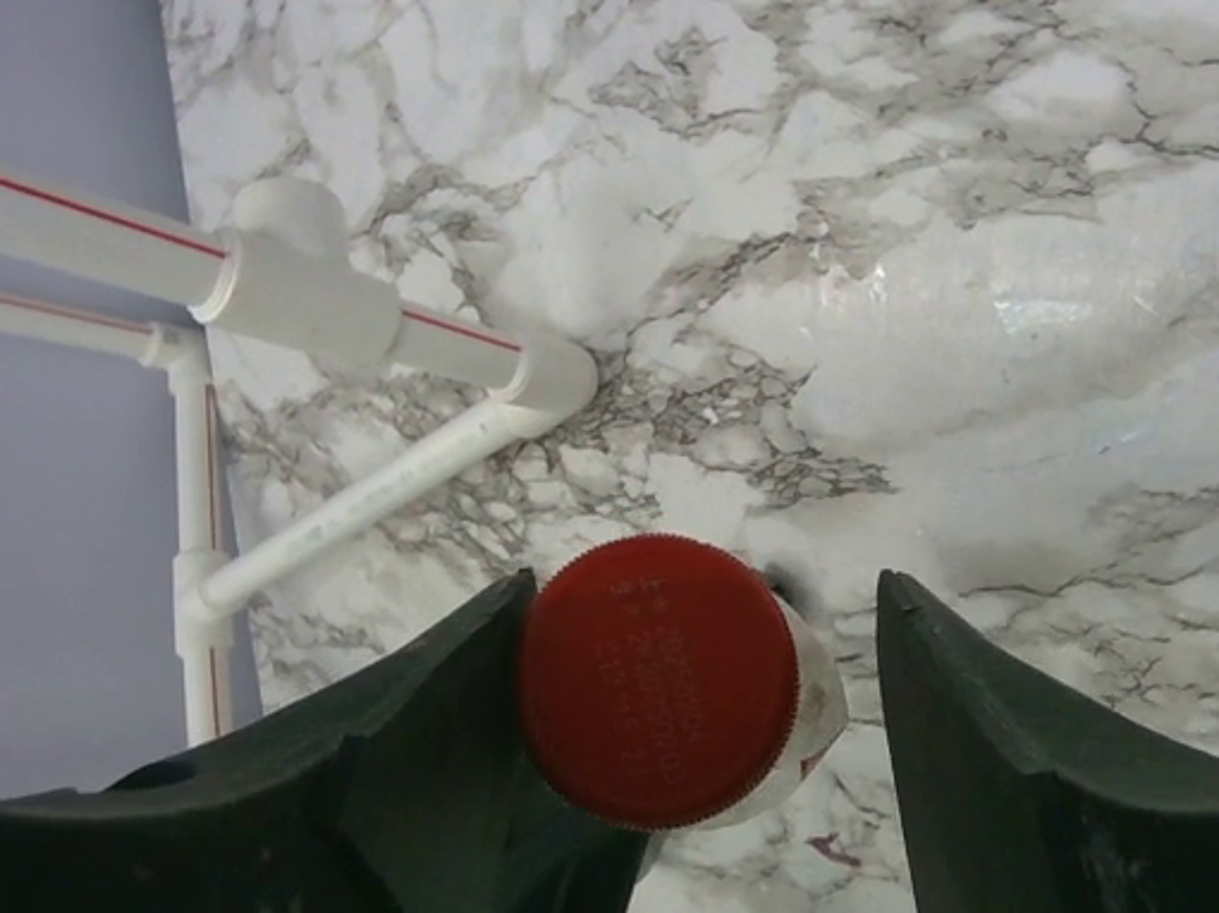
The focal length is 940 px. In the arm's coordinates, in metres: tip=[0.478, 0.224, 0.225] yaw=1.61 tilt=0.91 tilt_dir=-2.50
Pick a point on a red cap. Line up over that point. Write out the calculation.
Red cap: pixel (656, 677)
Going straight down, the gripper lands at: (709, 593)
Error right in the image ≈ 0.011 m (as if seen from straight overhead; perspective puts the point's pixel left of the landing spot)
Error up in the image ≈ -0.003 m
Image right, in the arm's axes = (cos(yaw), sin(yaw)) = (cos(1.61), sin(1.61)) = (-0.039, 0.999)
Image up, in the arm's axes = (-sin(yaw), cos(yaw)) = (-0.999, -0.039)
Move = error right · image right + error up · image up = 0.011 · (-0.039, 0.999) + (-0.003) · (-0.999, -0.039) = (0.003, 0.011) m
Goal = tip + move = (0.478, 0.224) + (0.003, 0.011) = (0.481, 0.235) m
Distance to move = √(0.003² + 0.011²) = 0.011 m
Already lined up (within 0.02 m)? 0.011 < 0.02, so yes
